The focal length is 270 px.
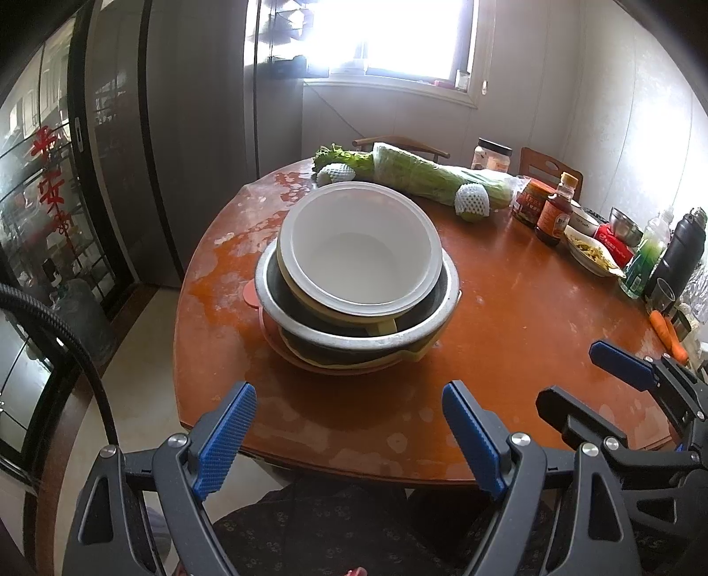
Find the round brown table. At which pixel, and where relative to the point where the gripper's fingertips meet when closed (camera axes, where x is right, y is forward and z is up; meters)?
(509, 336), offset (0.163, 0.117, 0.007)

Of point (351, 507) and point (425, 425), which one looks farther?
point (351, 507)

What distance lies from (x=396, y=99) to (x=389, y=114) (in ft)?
0.307

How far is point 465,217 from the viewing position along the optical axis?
0.419 metres

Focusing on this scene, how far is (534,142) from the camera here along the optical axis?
1.059 metres

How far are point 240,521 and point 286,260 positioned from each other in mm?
308

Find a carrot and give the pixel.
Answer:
(665, 336)

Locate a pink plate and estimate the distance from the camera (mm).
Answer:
(271, 336), 190 mm

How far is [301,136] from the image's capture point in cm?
121.1

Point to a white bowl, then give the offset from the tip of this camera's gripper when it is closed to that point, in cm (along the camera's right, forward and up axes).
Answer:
(360, 250), offset (0.7, 7.6, 8.1)

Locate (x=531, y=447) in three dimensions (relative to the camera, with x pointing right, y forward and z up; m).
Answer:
(0.056, 0.063, -0.043)

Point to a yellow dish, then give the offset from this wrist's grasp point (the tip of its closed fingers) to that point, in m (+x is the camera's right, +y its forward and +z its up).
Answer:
(418,350), offset (0.042, 0.034, 0.010)

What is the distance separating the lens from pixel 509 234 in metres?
0.425

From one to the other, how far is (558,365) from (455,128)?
4.580 feet

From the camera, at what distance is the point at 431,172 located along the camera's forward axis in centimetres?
42.5

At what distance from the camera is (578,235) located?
449mm

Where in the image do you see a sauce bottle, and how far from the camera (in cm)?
[555,217], 38.8 cm

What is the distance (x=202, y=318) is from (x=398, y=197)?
0.203 meters

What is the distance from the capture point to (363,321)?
157 millimetres

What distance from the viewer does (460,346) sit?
235mm

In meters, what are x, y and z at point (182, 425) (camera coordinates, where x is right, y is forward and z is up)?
(-0.124, 0.159, -0.085)

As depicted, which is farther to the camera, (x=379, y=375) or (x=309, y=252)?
(x=379, y=375)

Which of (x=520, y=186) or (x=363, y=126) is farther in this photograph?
(x=363, y=126)
